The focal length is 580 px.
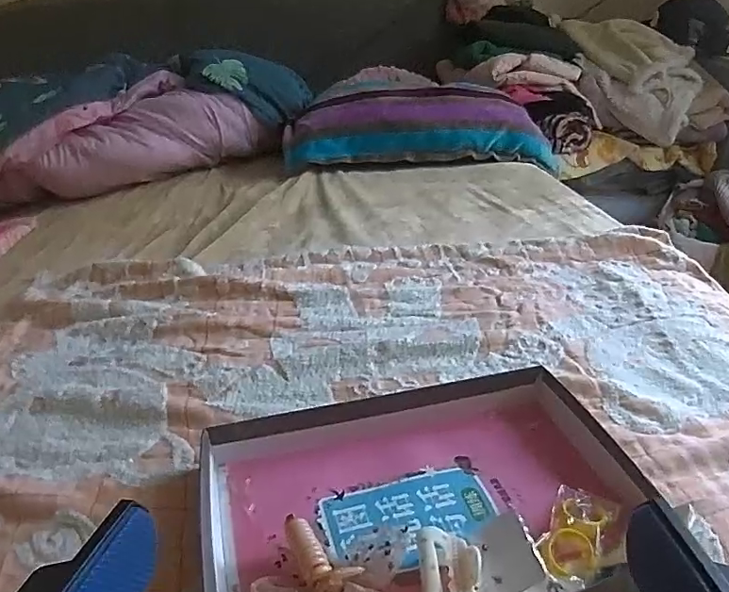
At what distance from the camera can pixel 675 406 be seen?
49.0 cm

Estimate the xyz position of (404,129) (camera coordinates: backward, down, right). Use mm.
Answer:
(-1257, -372, 86)

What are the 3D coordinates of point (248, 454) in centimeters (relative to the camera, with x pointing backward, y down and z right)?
(-45.9, 12.9, -9.6)

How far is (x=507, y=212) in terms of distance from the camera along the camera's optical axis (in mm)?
996

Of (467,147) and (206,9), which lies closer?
(467,147)

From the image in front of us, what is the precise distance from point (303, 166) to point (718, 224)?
3.777 ft

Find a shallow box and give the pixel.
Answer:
[215,550]

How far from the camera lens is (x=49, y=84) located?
1241 millimetres

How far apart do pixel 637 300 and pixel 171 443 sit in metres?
0.572

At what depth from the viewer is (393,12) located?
195.5cm

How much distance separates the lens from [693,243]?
144.2cm

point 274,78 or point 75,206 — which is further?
point 274,78

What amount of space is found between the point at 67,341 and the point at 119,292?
0.124 metres

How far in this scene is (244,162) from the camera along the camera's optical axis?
1391 millimetres

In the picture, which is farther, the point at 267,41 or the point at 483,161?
the point at 267,41

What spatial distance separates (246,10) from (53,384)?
1.732 meters

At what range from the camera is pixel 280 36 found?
191.8 cm

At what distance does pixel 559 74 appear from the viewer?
1639 mm
